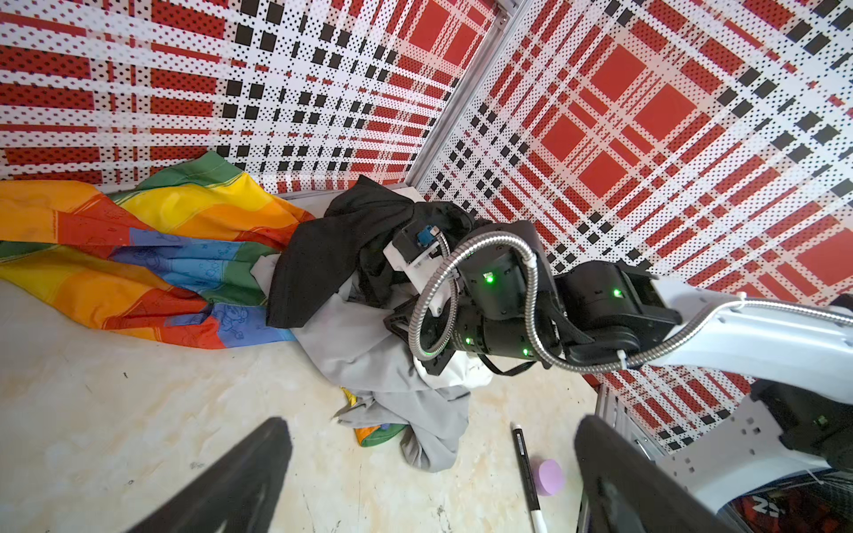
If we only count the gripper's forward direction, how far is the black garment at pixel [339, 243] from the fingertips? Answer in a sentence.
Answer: The forward offset of the black garment at pixel [339, 243] from the gripper's fingertips along the gripper's pointing direction is 0.329 m.
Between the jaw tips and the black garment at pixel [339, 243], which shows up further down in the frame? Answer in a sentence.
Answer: In the frame, the jaw tips appear further down.
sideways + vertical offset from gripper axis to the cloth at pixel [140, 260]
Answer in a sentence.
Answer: To line the gripper up with the cloth at pixel [140, 260] in its own frame, it should move 0.341 m left and 0.067 m down.
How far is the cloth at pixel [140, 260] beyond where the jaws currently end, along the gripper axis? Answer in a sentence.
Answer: Counting only the direction the gripper points, the cloth at pixel [140, 260] is ahead of the jaw tips by 0.259 m.
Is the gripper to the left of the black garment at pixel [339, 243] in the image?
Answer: nope
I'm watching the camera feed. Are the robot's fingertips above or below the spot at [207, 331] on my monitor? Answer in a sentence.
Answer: The robot's fingertips appear below the spot at [207, 331] in the picture.
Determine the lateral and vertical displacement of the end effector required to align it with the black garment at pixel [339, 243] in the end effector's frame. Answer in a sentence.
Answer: In the gripper frame, pointing the fingers straight at the black garment at pixel [339, 243] calls for a shift of 0.126 m left and 0.077 m down.
